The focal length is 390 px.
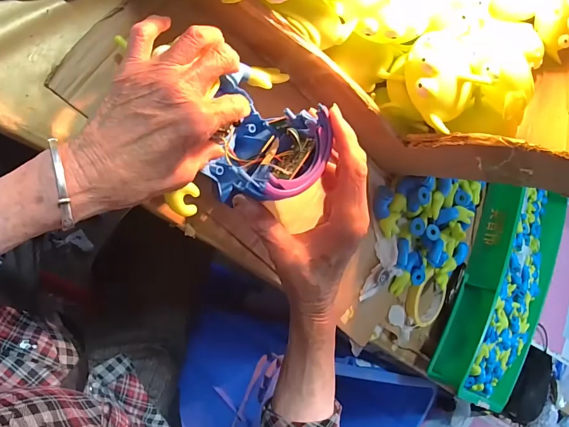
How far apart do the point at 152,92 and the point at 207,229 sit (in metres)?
0.167

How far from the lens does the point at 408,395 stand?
0.823 metres

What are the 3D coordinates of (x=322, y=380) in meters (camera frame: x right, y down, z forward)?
(0.042, 0.153, 0.340)

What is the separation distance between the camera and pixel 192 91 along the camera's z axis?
0.745 feet

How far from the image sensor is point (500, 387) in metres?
0.751

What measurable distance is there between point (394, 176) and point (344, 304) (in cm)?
18.5

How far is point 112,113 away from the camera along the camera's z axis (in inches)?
8.64

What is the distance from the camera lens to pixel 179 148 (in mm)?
230

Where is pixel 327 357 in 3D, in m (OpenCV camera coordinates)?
(0.044, 0.131, 0.345)

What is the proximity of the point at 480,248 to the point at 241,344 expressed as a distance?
464mm

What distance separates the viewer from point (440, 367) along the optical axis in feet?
1.937

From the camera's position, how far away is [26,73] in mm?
247

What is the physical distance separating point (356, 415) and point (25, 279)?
2.542 feet

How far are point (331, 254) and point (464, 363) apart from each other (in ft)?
1.484

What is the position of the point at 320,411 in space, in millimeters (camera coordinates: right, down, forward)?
(44, 189, 344)

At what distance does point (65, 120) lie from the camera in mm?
274

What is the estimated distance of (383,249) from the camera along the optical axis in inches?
19.87
